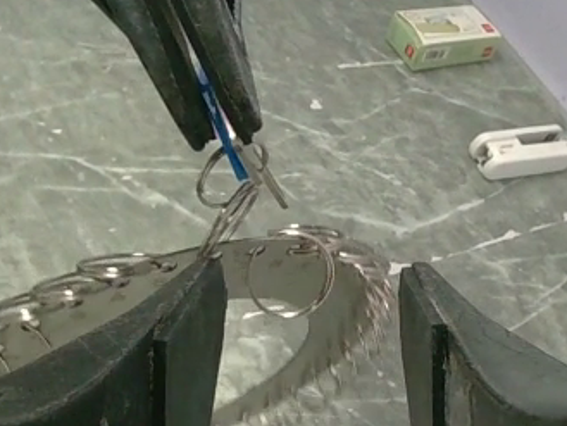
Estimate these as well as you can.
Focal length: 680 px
Operator: Ignoring the half of the frame that the white clip is in, which half remains to look at, left or right?
Robot: left
Operator: Would a person facing the camera need to reach to their left to get the white clip?
Robot: yes
